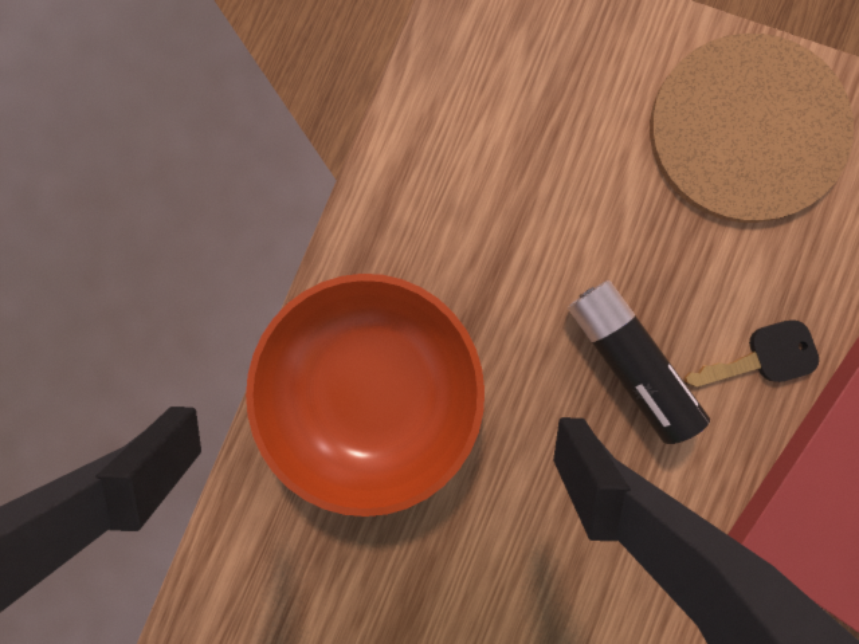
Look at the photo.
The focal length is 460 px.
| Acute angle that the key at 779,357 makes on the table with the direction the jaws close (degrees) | 19 |
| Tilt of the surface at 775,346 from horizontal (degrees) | 0 |
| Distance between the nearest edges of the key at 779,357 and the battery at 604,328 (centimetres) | 0.7 |
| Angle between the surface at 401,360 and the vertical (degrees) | 90 |
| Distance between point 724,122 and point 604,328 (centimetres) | 11.2 |
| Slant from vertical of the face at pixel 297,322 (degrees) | 31 |
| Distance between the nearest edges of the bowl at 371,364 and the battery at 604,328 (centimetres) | 4.6 |
